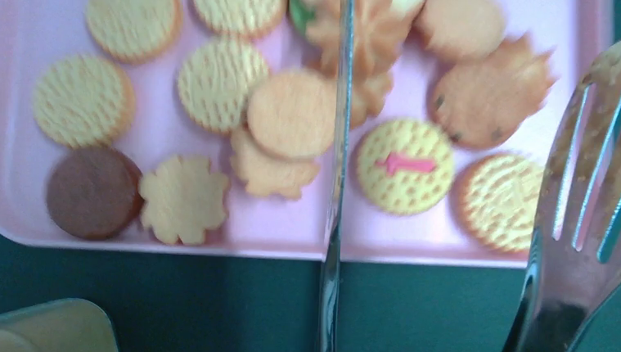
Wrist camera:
The camera is separated from the spot at x=379, y=194 by 0.172 meters.
Relative to the camera, the spot at x=137, y=158 sits at a depth of 0.183 meters.
Relative to the camera, the spot at x=21, y=178 sits at a depth of 0.185 meters.
The depth at the spot at x=609, y=8 is 0.179 meters.
